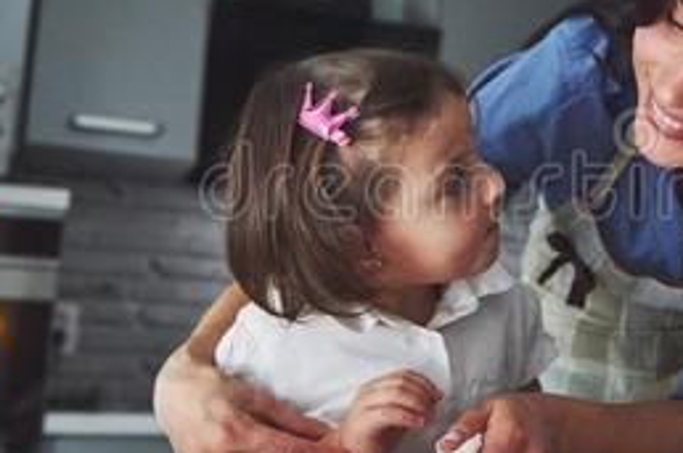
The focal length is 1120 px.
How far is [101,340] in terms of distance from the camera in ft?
9.29

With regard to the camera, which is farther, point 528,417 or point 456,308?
point 456,308

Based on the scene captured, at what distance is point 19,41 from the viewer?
8.39 feet

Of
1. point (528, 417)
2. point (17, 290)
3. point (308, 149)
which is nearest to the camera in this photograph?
point (528, 417)

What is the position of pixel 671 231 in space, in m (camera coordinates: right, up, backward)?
(0.30, -0.01, -1.00)

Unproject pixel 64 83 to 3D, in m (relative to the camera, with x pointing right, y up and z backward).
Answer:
(-0.60, 0.32, -2.55)

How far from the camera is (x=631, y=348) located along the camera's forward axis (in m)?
1.08

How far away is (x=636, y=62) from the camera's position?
3.04 ft

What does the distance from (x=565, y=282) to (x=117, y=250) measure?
6.31ft

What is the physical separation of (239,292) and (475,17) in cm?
192

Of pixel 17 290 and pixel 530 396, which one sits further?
pixel 17 290

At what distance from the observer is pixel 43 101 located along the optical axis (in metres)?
2.52

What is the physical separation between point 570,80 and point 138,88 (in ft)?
5.74

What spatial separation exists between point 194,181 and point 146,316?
353 mm

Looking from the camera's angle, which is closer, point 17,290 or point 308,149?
point 308,149

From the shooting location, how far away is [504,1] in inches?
111

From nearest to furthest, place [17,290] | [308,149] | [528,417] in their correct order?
[528,417] < [308,149] < [17,290]

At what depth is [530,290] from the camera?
1.08m

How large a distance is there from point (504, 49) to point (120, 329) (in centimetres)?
118

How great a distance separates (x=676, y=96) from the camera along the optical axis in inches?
33.5

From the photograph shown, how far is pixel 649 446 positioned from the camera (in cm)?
82

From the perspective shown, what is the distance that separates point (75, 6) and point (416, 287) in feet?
6.05

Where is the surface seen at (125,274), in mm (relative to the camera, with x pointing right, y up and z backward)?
(-523, -115, -2859)
